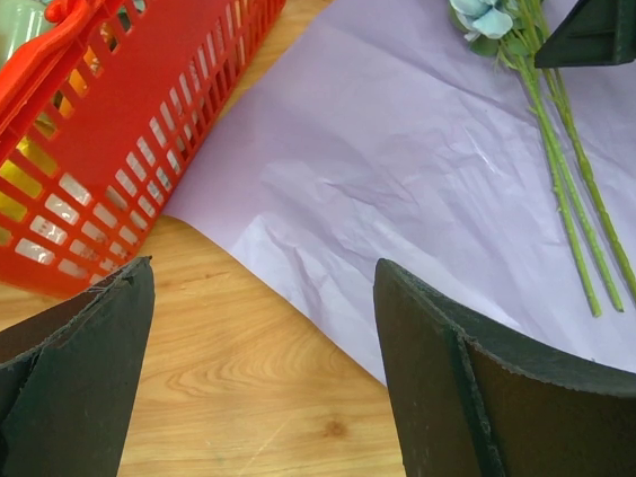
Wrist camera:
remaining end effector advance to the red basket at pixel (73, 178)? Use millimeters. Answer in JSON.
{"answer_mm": 121}

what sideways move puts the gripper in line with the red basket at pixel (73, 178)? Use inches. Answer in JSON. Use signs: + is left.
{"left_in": 5}

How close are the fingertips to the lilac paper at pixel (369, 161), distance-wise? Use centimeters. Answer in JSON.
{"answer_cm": 31}

